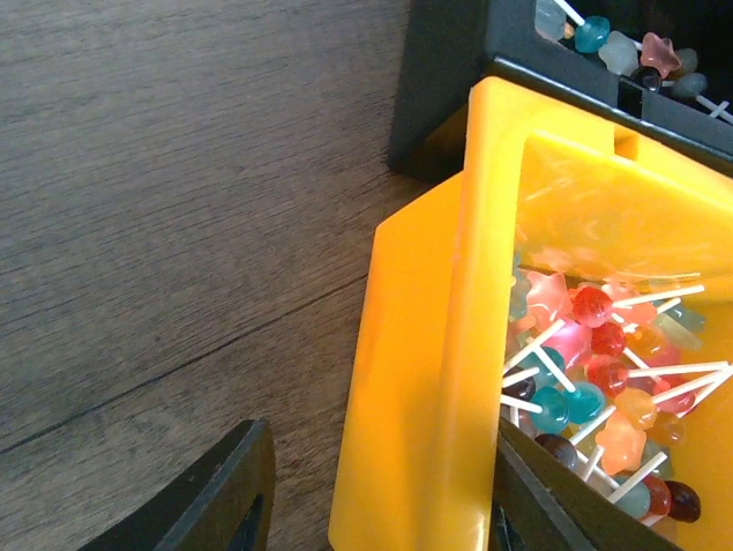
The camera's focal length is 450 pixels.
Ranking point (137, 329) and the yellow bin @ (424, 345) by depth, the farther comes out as point (137, 329).
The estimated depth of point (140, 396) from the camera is 12.6 centimetres.
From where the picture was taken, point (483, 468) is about 7.2 centimetres away.
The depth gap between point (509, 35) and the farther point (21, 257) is 3.5 centimetres.
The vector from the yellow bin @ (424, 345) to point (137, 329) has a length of 8.2 centimetres.
